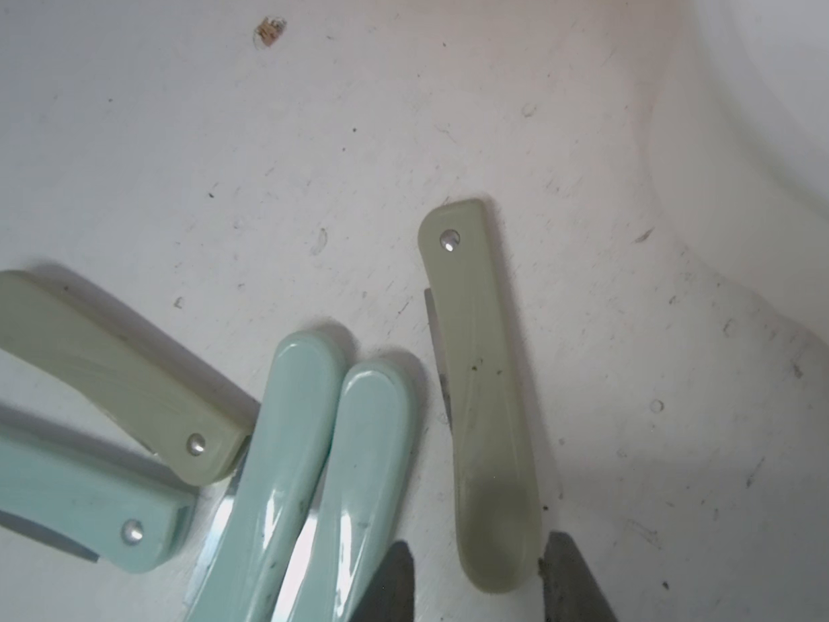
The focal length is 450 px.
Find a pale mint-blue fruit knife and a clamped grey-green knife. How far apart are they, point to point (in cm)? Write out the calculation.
Pale mint-blue fruit knife: at (75, 501), depth ≈ 12.8 cm
Clamped grey-green knife: at (496, 487), depth ≈ 11.9 cm
Gap in the image plane ≈ 11.9 cm
Depth gap = 12.8 − 11.9 = 0.9 cm
Distance = √(gap in the image plane² + depth gap²) = √(11.9² + 0.9²) = 11.9 cm
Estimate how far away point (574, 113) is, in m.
0.14
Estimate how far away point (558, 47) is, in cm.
15.0
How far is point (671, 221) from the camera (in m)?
0.14
